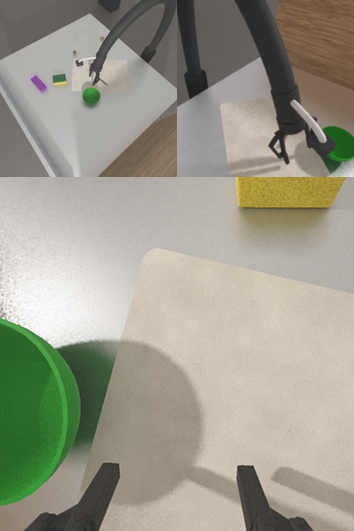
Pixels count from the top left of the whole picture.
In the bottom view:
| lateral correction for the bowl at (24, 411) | 12 centimeters left |
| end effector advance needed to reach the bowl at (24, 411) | 5 centimeters |
